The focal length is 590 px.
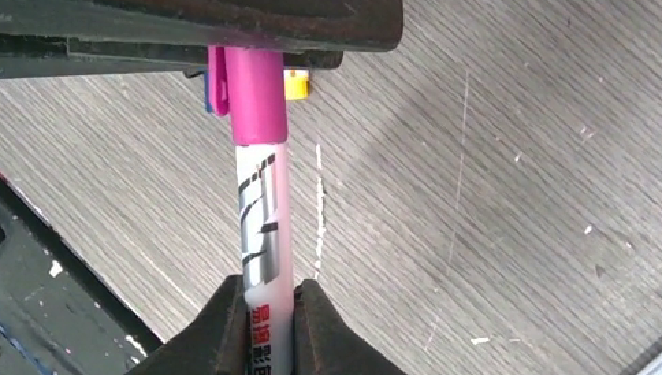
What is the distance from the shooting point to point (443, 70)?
21.5 cm

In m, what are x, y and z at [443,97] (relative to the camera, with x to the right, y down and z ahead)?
(0.040, -0.032, 0.217)

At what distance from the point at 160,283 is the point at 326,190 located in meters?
0.096

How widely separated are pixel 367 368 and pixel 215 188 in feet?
0.582

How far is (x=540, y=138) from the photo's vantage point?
21.0cm

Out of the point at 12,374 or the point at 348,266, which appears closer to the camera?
the point at 348,266

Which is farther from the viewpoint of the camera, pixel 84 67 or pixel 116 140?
pixel 116 140

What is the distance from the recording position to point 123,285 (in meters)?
0.279

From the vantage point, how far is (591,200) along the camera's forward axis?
21.0 cm

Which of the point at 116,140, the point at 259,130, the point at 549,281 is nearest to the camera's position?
the point at 259,130

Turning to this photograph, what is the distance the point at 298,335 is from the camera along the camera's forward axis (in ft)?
0.361

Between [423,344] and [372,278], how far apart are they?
0.033 metres

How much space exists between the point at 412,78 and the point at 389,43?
0.106 metres

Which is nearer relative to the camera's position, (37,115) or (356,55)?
(356,55)

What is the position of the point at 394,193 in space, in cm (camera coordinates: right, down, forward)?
(2.4, 0.3, 23.0)

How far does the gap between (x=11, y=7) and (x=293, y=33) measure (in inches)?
1.76

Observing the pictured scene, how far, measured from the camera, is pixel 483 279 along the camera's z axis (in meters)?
0.226

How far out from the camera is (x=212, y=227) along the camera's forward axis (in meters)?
0.257

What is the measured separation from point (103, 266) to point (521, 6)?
0.214m

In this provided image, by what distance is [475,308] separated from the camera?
0.229 meters

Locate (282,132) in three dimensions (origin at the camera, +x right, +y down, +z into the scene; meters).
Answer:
(-0.010, -0.011, 0.121)

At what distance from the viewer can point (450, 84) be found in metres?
0.215

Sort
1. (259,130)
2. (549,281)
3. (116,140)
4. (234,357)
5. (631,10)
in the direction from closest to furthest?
(234,357)
(259,130)
(631,10)
(549,281)
(116,140)
